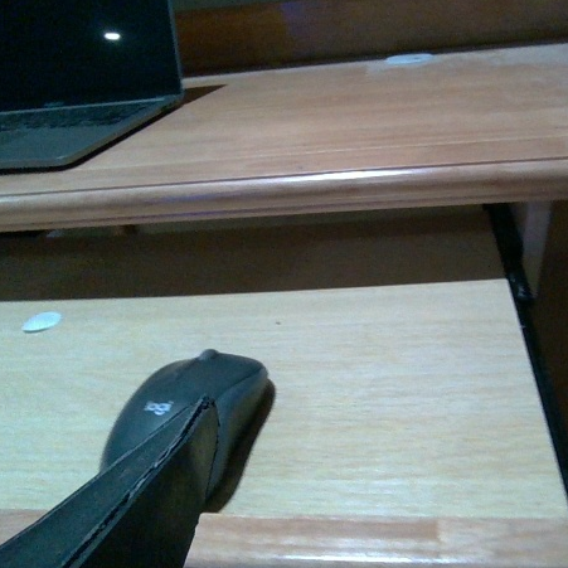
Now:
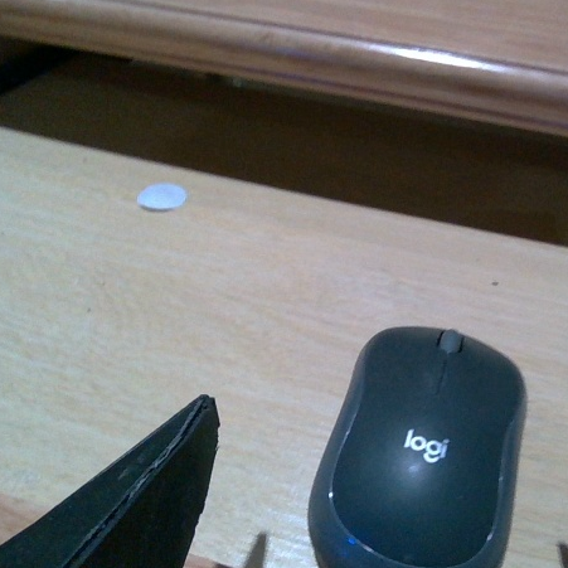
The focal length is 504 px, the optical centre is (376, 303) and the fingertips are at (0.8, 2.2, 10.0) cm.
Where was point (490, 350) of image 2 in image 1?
[243, 357]
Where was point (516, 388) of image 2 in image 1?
[252, 372]
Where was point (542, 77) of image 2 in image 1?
[263, 182]
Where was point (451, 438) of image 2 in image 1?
[176, 400]
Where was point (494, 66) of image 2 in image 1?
[233, 182]
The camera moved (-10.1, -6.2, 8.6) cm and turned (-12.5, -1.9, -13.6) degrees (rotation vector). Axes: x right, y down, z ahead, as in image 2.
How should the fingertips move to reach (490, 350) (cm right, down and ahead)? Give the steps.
Same point in image 1: (243, 357)
Lens distortion: small
Without the rotation = (243, 357) rotated by (12.5, 1.9, 13.6) degrees = (264, 217)
Parallax in x = 264 - 490 = -226 px
Pixels from centre = 264 - 376 = -112 px
Depth = (focal length * move right - pixels from centre * move ahead) / parallax = (504 * (-10.1) - (-112) * 8.6) / (-226) = (-5090.4 - (-963.2)) / (-226) = -4127.2 / (-226) = 18.3 cm
Right of the camera = (x - centre x) * depth / focal length = (490 - 376) * 18.3 / 504 = 4.1 cm
Down from the camera = (y - centre y) * depth / focal length = (350 - 303) * 18.3 / 504 = 1.7 cm
Offset = (right, down, depth) - fingertips = (4.1, 1.7, 18.3) - (0.8, 2.2, 10.0) = (3.3, -0.5, 8.3) cm
Between the fingers? no
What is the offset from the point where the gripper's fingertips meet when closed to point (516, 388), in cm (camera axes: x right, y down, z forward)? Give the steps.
Same point in image 1: (252, 372)
Lens distortion: small
Without the rotation = (252, 372) rotated by (12.5, 1.9, 13.6) degrees = (270, 234)
Parallax in x = 270 - 516 = -246 px
Pixels from centre = 270 - 376 = -106 px
Depth = (focal length * move right - pixels from centre * move ahead) / parallax = (504 * (-10.1) - (-106) * 8.6) / (-246) = (-5090.4 - (-911.6)) / (-246) = -4178.8 / (-246) = 17.0 cm
Right of the camera = (x - centre x) * depth / focal length = (516 - 376) * 17.0 / 504 = 4.7 cm
Down from the camera = (y - centre y) * depth / focal length = (388 - 303) * 17.0 / 504 = 2.9 cm
Offset = (right, down, depth) - fingertips = (4.7, 2.9, 17.0) - (0.8, 2.2, 10.0) = (3.9, 0.7, 7.0) cm
Between the fingers? no
